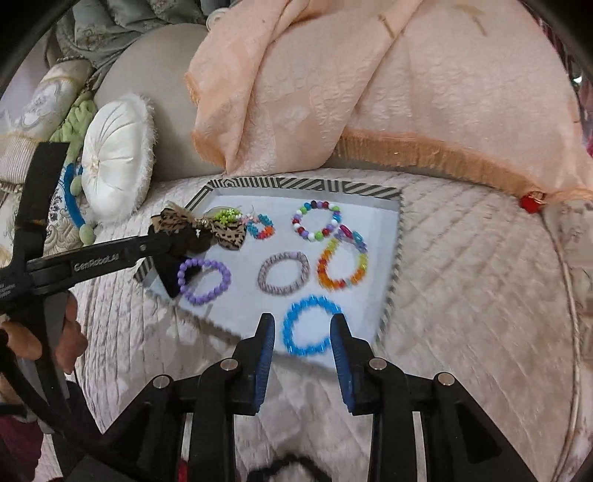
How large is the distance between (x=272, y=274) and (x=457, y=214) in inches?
10.51

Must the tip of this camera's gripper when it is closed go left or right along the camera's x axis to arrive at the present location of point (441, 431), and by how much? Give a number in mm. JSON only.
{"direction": "right", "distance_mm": 42}

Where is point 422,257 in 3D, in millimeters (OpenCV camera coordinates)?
(143, -7, 237)

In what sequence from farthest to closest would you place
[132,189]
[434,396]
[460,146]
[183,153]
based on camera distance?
[183,153] > [132,189] > [460,146] > [434,396]

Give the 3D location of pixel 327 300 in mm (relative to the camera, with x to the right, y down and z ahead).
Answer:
(29, 37, 224)

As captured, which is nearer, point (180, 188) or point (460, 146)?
point (460, 146)

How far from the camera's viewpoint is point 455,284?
0.678 ft

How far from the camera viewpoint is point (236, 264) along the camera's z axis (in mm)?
288

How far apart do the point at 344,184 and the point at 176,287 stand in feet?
0.860

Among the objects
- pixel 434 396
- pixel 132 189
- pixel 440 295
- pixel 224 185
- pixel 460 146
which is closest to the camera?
pixel 434 396

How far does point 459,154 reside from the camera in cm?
26.4

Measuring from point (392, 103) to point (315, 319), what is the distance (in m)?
0.307

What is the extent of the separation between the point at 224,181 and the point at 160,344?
28.4cm

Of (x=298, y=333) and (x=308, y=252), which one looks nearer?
(x=298, y=333)

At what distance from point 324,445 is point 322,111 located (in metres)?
0.407

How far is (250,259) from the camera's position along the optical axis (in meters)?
0.288

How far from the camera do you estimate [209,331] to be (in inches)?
9.42

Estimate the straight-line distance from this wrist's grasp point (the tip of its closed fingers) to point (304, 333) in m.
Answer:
0.091

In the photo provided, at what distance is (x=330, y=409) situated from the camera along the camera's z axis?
0.167m

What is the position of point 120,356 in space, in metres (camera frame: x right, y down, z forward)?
(-0.254, 0.133, 0.234)

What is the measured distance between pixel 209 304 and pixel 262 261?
0.276ft

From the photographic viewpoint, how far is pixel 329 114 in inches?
11.25

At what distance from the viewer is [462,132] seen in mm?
236

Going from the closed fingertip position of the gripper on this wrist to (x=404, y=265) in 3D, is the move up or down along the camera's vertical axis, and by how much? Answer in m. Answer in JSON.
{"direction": "up", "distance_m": 0.034}

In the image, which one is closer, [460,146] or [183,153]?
[460,146]

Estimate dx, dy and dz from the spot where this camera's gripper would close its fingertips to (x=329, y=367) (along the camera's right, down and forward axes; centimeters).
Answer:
(2.7, 5.7, 6.1)

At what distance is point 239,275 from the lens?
276 millimetres
